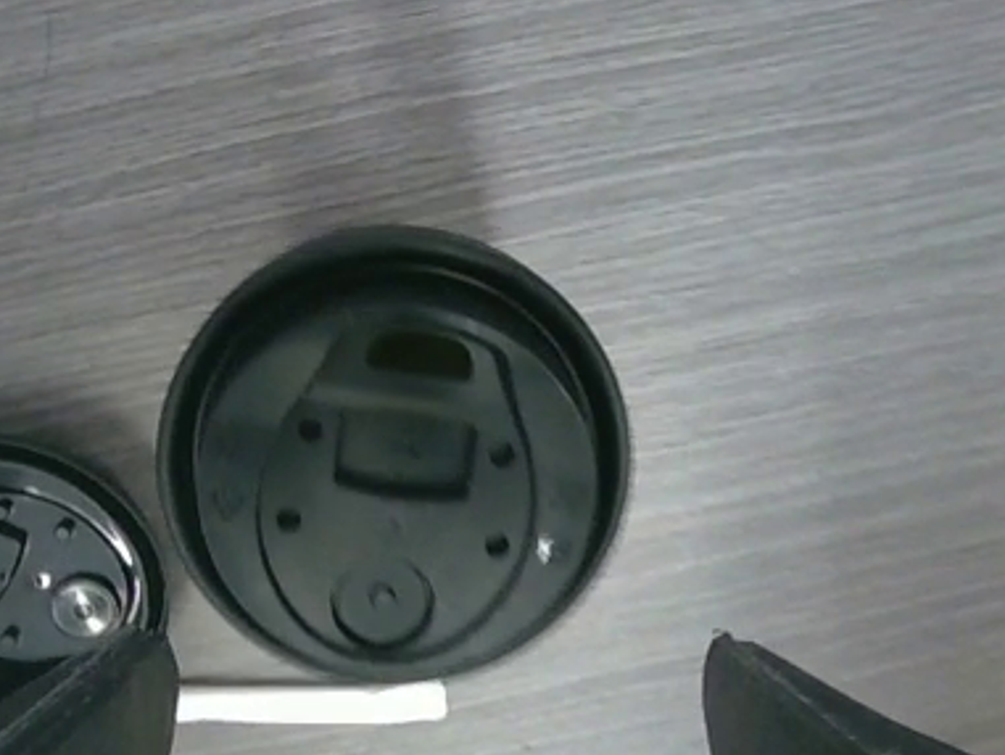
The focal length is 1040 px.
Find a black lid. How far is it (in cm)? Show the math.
Location: (394, 481)
Opposite edges: (190, 352), (603, 558)
Apparent size = √((603 − 190)² + (558 − 352)²) = 462 px
Real size ≈ 8.5 cm
Distance = focal length × real size / apparent size = 1040 × 8.5 / 462 = 19.1 cm
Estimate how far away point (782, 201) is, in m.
0.272
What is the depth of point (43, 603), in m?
0.291
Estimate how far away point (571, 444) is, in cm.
18.2
